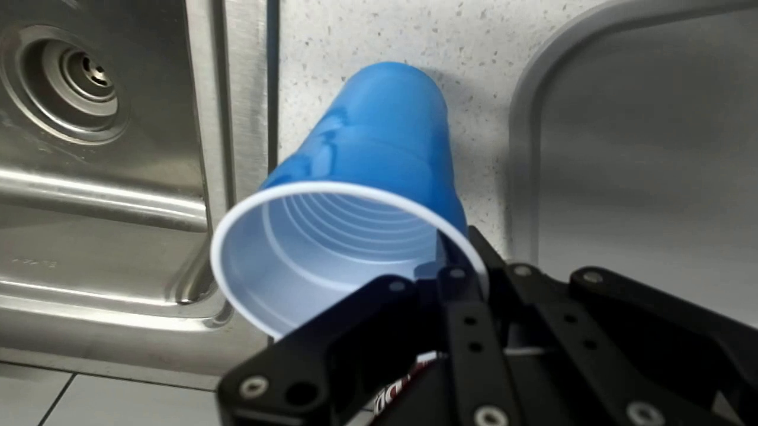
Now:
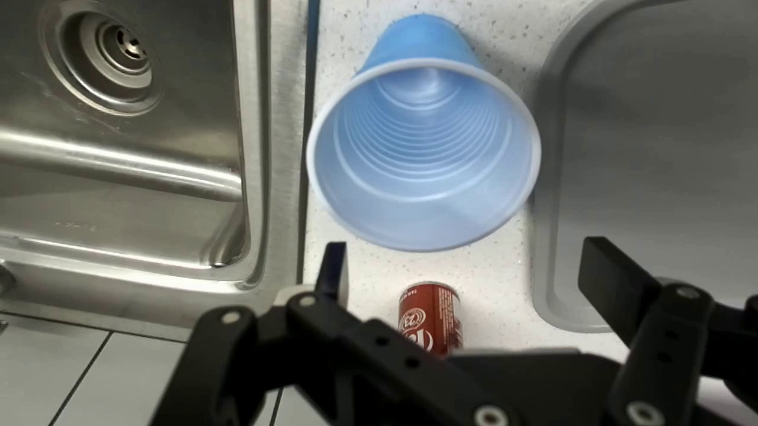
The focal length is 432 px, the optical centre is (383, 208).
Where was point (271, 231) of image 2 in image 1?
hidden
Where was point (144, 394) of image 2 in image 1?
out of view
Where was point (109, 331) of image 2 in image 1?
[72, 373]
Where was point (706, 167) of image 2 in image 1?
[689, 192]
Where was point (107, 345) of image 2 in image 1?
[70, 388]
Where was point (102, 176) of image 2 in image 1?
[66, 208]
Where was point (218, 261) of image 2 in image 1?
[184, 298]
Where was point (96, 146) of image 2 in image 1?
[60, 177]
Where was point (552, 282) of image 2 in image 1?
hidden
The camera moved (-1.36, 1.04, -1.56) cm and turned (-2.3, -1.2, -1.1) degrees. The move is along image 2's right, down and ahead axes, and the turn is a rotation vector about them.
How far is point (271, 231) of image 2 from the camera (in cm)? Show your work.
Same point in image 1: hidden, so can't triangulate
Estimated depth ≈ 36.5 cm
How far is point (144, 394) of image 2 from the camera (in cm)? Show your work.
Same point in image 1: out of view, so can't triangulate
Estimated depth ≈ 45.1 cm
